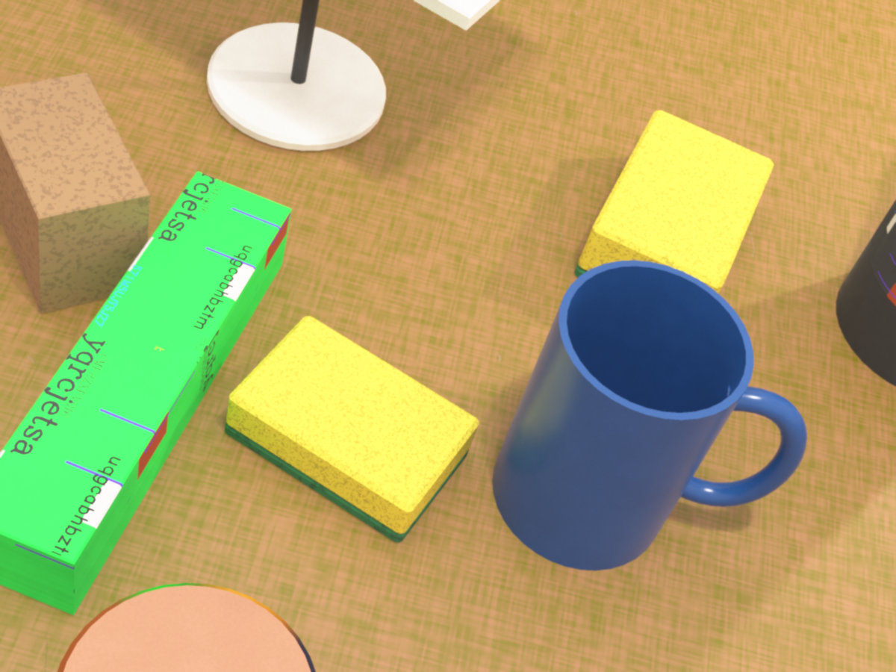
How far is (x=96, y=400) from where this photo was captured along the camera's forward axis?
0.539m

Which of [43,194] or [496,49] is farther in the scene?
[496,49]

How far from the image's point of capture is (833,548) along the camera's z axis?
2.018 feet

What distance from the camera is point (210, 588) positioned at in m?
0.432

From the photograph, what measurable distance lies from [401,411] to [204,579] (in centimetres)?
10.3

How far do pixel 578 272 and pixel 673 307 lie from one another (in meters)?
0.127

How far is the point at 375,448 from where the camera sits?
22.31 inches

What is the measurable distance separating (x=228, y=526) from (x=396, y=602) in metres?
0.072

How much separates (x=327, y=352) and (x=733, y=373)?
167 mm

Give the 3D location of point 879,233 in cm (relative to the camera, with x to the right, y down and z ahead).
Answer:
(20.3, -4.8, 67.2)

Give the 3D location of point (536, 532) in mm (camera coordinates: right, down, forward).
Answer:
(36, 79, 574)

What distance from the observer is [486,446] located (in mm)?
611

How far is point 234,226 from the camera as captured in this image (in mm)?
608

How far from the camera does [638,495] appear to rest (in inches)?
21.24

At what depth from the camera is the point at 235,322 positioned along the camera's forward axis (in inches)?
23.62

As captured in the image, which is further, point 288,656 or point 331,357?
point 331,357

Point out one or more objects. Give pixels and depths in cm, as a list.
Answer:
- mug (616, 452): 52.0 cm
- sponge (679, 202): 68.1 cm

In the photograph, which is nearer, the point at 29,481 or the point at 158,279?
the point at 29,481
